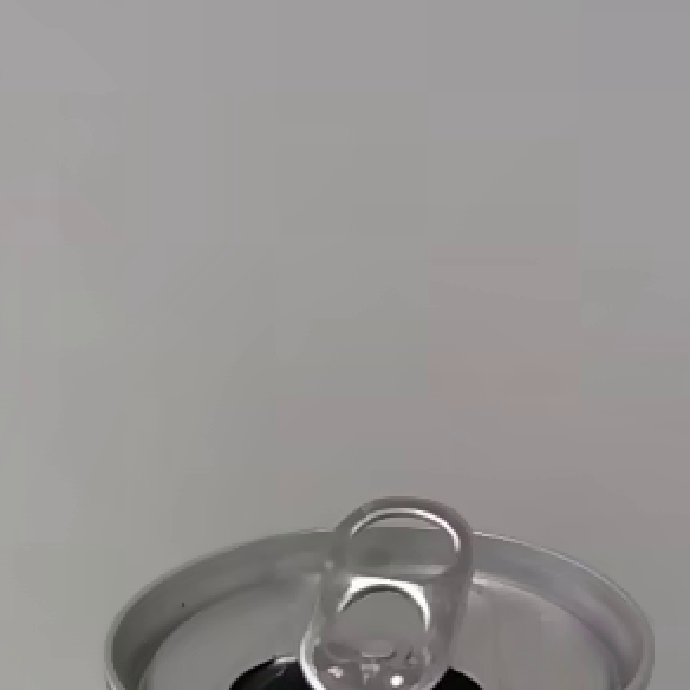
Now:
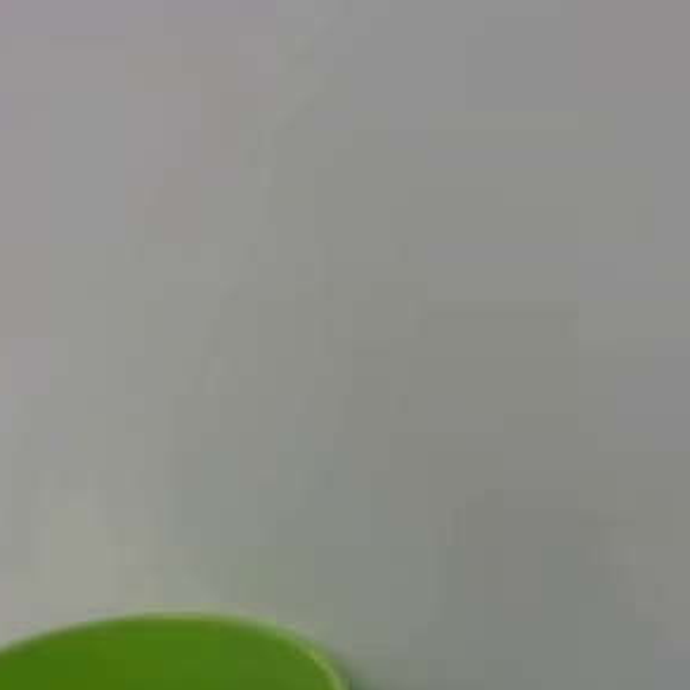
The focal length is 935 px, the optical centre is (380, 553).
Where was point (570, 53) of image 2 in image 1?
[467, 243]
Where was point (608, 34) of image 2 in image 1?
[500, 225]
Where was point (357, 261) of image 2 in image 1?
[292, 438]
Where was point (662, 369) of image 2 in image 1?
[592, 533]
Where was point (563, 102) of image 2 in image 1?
[467, 288]
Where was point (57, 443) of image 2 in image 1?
[27, 613]
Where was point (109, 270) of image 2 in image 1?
[60, 451]
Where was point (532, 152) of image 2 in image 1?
[444, 334]
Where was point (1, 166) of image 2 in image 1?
out of view
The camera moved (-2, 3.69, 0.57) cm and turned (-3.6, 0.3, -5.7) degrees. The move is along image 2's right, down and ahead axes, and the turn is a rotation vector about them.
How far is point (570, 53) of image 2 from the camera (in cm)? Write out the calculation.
Match in image 1: (467, 243)
Lens distortion: too large to triangulate
Depth by eye ≈ 26.1 cm
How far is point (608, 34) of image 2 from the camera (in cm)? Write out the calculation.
Match in image 1: (500, 225)
Lens distortion: too large to triangulate
Depth by eye ≈ 25.4 cm
